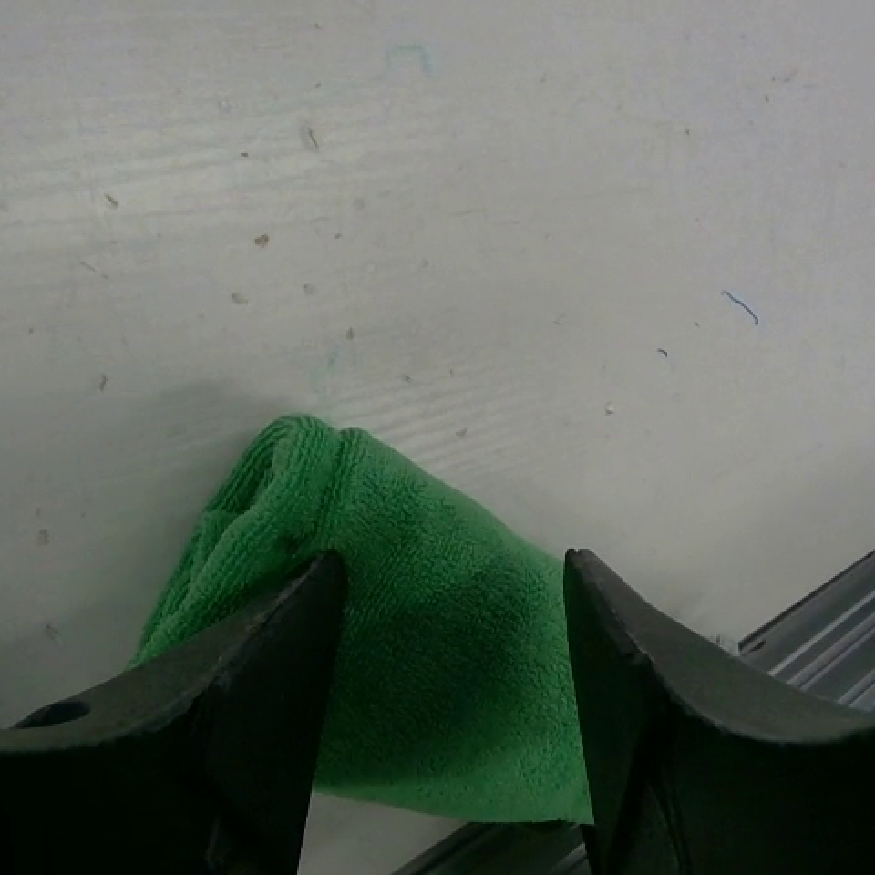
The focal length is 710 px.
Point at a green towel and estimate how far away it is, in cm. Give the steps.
Position in the image: (451, 711)
Endpoints: (317, 780), (497, 521)
Span in the image = √((497 − 317)² + (780 − 521)²) = 315 px
Real span ≈ 6.8 cm
Distance = focal length × real span ÷ span in the image = 710 × 6.8 ÷ 315 = 15.3 cm
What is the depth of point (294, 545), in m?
0.143
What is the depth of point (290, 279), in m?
0.178
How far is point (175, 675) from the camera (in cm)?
8.5
